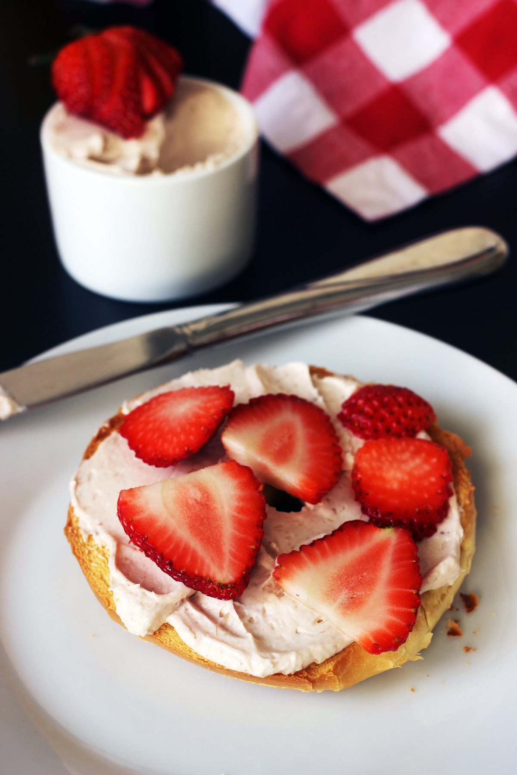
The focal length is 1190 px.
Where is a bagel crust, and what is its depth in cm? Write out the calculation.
Position in the image: (350, 655)
Opposite edges: (95, 593), (458, 587)
Apparent span = sqrt((458 - 95)^2 + (593 - 587)^2) = 363 px
Real span: about 9.4 cm
Depth = focal length * real span / apparent span = 1190 * 9.4 / 363 = 30.8 cm
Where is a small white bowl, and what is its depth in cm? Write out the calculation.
Position in the image: (155, 221)
Opposite edges: (54, 233), (254, 207)
Apparent span = sqrt((254 - 54)^2 + (233 - 207)^2) = 202 px
Real span: about 7.0 cm
Depth = focal length * real span / apparent span = 1190 * 7.0 / 202 = 41.2 cm
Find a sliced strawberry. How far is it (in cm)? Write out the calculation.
Position in the image: (199, 527)
Opposite edges: (119, 505), (260, 542)
Apparent span = sqrt((260 - 119)^2 + (542 - 505)^2) = 146 px
Real span: about 3.7 cm
Depth = focal length * real span / apparent span = 1190 * 3.7 / 146 = 30.2 cm
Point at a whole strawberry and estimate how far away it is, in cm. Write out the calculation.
Position in the image: (117, 77)
Opposite edges: (52, 79), (177, 74)
Apparent span = sqrt((177 - 52)^2 + (79 - 74)^2) = 125 px
Real span: about 4.3 cm
Depth = focal length * real span / apparent span = 1190 * 4.3 / 125 = 40.9 cm
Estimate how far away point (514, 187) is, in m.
0.513
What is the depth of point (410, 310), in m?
0.450
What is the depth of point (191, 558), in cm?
29.8
